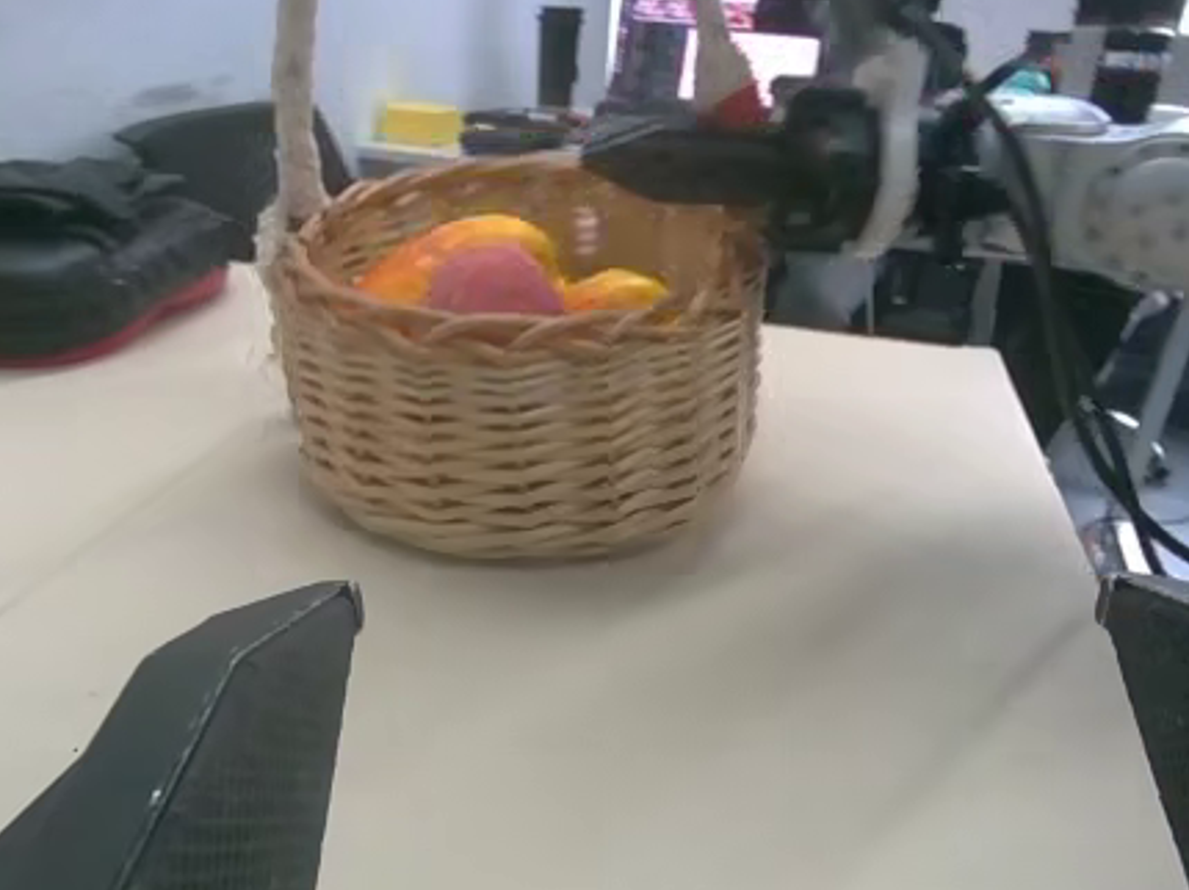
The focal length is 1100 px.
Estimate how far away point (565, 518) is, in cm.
38.9
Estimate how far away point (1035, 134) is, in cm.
37.5
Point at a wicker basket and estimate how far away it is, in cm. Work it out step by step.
Location: (573, 435)
Endpoints: (280, 203), (754, 236)
Size in the image = sqrt((754 - 280)^2 + (236 - 203)^2) = 475 px
Physical size ≈ 17.5 cm
Depth = focal length * physical size / size in the image = 1100 * 17.5 / 475 = 40.5 cm
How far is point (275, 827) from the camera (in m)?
0.078
